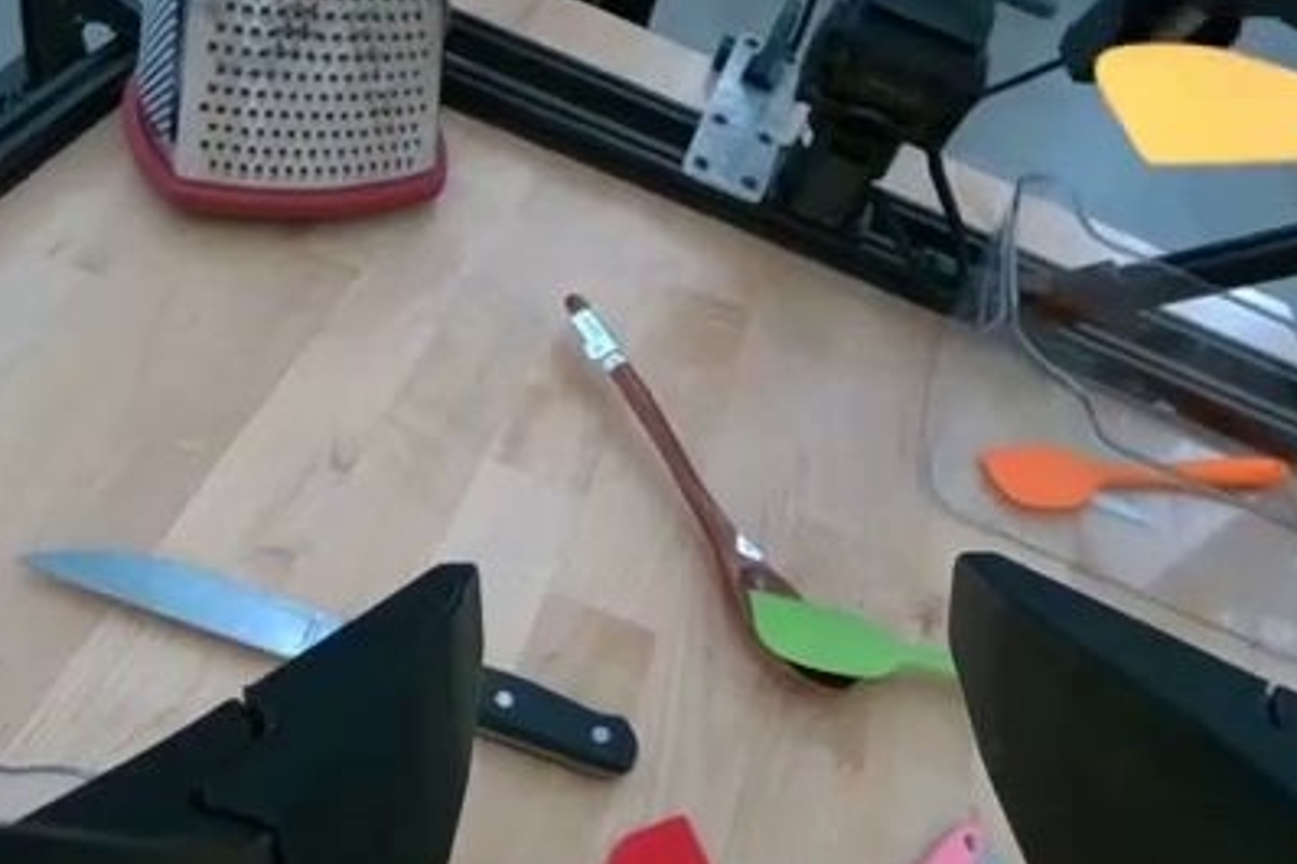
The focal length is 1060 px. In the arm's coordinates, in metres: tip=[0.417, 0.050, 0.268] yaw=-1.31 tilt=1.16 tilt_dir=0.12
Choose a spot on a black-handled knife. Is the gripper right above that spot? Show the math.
Black-handled knife: pixel (584, 738)
Spot straight below the gripper: below the picture
Gap right in the picture ≈ 0.053 m
Gap up in the picture ≈ 0.116 m
Picture right, in the arm's axes = (cos(yaw), sin(yaw)) = (cos(-1.31), sin(-1.31)) = (0.258, -0.966)
Picture up, in the arm's axes = (-sin(yaw), cos(yaw)) = (0.966, 0.258)
Move = gap right · picture right + gap up · picture up = 0.053 · (0.258, -0.966) + 0.116 · (0.966, 0.258) = (0.126, -0.021) m
Target = tip + move = (0.417, 0.050) + (0.126, -0.021) = (0.543, 0.029) m
Length of the move = √(0.126² + (-0.021)²) = 0.128 m
Lined up (within 0.02 m)? 0.128 ≥ 0.02, so no
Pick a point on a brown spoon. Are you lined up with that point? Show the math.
Brown spoon: pixel (744, 565)
Spot straight below the gripper: below the picture
Gap right in the picture ≈ 0.121 m
Gap up in the picture ≈ 0.204 m
Picture right, in the arm's axes = (cos(yaw), sin(yaw)) = (cos(-1.31), sin(-1.31)) = (0.258, -0.966)
Picture up, in the arm's axes = (-sin(yaw), cos(yaw)) = (0.966, 0.258)
Move = gap right · picture right + gap up · picture up = 0.121 · (0.258, -0.966) + 0.204 · (0.966, 0.258) = (0.228, -0.064) m
Target = tip + move = (0.417, 0.050) + (0.228, -0.064) = (0.645, -0.014) m
Length of the move = √(0.228² + (-0.064)²) = 0.237 m
Lined up (within 0.02 m)? 0.237 ≥ 0.02, so no
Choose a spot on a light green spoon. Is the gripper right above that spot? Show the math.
Light green spoon: pixel (832, 640)
Spot straight below the gripper: below the picture
Gap right in the picture ≈ 0.153 m
Gap up in the picture ≈ 0.171 m
Picture right, in the arm's axes = (cos(yaw), sin(yaw)) = (cos(-1.31), sin(-1.31)) = (0.258, -0.966)
Picture up, in the arm's axes = (-sin(yaw), cos(yaw)) = (0.966, 0.258)
Move = gap right · picture right + gap up · picture up = 0.153 · (0.258, -0.966) + 0.171 · (0.966, 0.258) = (0.205, -0.104) m
Target = tip + move = (0.417, 0.050) + (0.205, -0.104) = (0.622, -0.054) m
Length of the move = √(0.205² + (-0.104)²) = 0.230 m
Lined up (within 0.02 m)? 0.230 ≥ 0.02, so no
